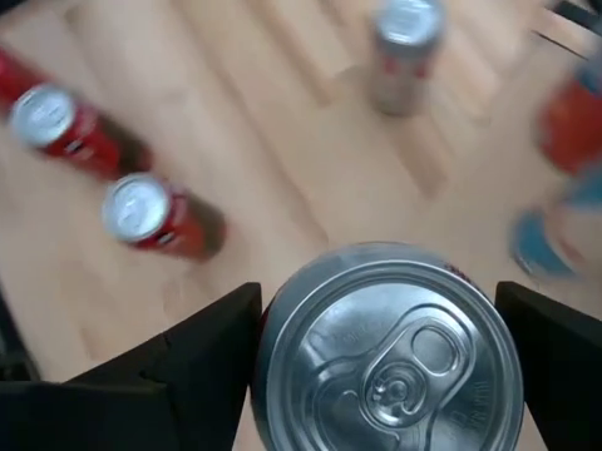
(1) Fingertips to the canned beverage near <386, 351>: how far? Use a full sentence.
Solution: The canned beverage near <386, 351> lies roughly 2.6 cm from the fingertips.
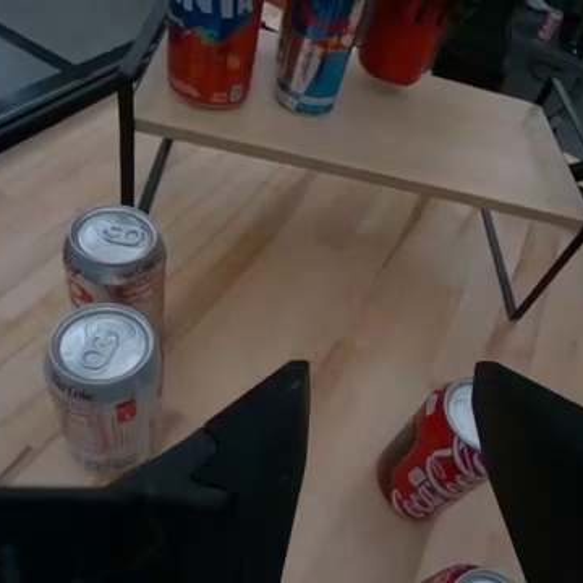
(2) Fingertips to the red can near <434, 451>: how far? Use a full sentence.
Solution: The red can near <434, 451> lies roughly 24.5 cm from the fingertips.
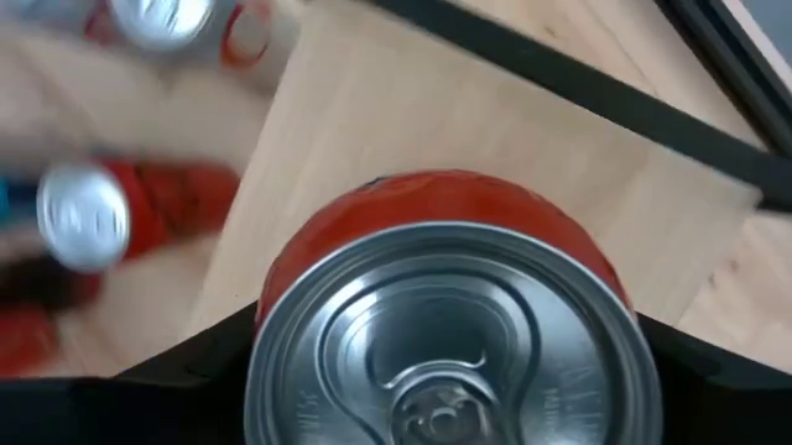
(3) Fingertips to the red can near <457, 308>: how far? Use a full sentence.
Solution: The red can near <457, 308> lies roughly 4.4 cm from the fingertips.
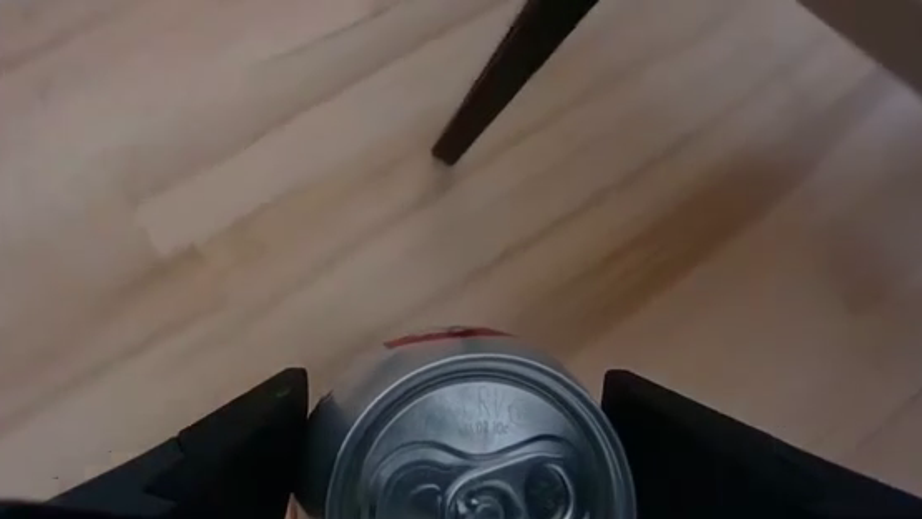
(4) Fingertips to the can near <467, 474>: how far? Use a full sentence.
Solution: The can near <467, 474> lies roughly 2.4 cm from the fingertips.
